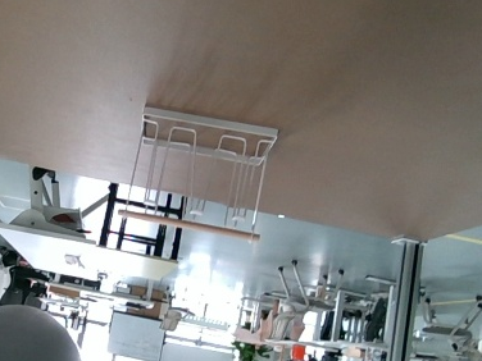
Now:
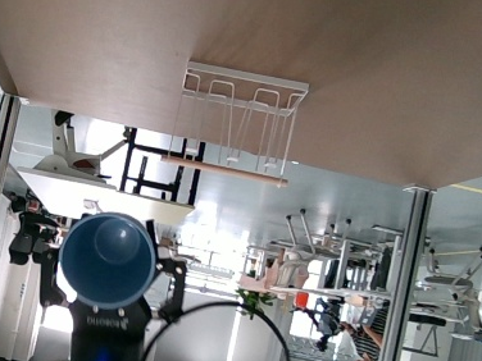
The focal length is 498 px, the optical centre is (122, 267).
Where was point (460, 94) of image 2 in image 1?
[444, 137]
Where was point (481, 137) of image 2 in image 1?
[470, 185]
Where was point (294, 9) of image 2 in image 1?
[249, 45]
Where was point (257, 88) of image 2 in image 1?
[221, 135]
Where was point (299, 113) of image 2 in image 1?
[269, 161]
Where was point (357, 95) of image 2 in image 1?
[330, 141]
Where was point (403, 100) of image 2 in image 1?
[381, 145]
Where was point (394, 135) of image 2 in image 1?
[375, 183]
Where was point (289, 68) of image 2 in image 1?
[253, 112]
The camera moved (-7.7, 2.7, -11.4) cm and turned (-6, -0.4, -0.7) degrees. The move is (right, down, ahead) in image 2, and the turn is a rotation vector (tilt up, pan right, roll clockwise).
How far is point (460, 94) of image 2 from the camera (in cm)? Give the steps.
Same point in image 1: (444, 137)
Lens distortion: too large to triangulate
Estimated depth: about 83.9 cm
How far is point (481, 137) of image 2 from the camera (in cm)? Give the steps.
Same point in image 1: (470, 185)
Lens distortion: too large to triangulate
Estimated depth: about 99.5 cm
